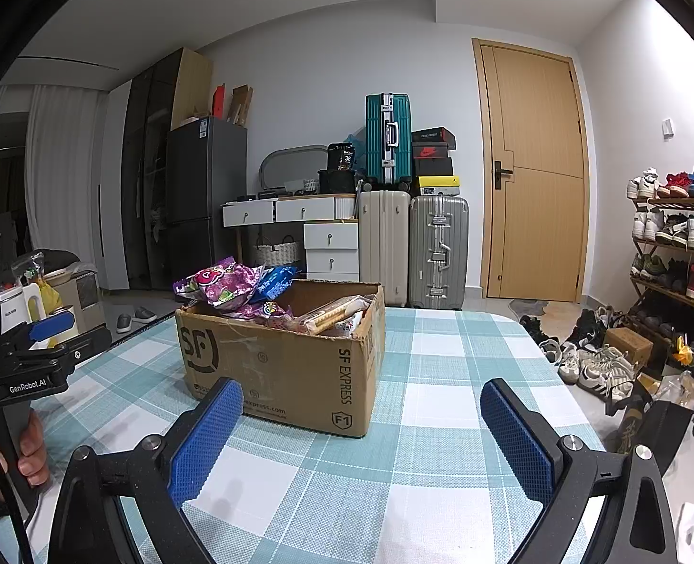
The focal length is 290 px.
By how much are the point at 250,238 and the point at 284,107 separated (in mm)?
1236

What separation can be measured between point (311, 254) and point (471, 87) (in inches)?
76.69

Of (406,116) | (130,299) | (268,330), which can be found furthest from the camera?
(130,299)

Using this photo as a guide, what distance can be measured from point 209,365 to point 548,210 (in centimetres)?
262.7

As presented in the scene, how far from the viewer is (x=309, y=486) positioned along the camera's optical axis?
19.6 cm

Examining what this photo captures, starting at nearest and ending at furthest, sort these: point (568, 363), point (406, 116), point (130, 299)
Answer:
point (568, 363)
point (406, 116)
point (130, 299)

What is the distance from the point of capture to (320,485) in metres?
0.20

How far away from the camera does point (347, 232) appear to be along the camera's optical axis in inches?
76.78

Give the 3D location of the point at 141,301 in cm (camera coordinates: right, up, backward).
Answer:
(-198.3, -15.0, -230.7)

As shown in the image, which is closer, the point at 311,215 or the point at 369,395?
the point at 369,395

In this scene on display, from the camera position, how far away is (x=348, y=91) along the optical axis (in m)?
2.12

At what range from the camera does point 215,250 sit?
2.19 m

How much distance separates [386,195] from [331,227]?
17.19 inches

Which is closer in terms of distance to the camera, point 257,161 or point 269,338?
point 269,338

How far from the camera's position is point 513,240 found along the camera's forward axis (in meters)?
2.14

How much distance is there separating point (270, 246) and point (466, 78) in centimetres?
216.0

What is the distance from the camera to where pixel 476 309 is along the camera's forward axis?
2.03 metres

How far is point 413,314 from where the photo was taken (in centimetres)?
58.3

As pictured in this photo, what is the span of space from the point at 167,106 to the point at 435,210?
2.71m

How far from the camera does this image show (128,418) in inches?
9.84

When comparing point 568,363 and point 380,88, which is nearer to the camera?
point 568,363

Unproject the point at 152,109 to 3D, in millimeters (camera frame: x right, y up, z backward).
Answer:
(-2041, 1819, -2138)

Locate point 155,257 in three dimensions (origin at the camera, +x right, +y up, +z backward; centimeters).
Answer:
(-193.4, 27.2, -248.9)
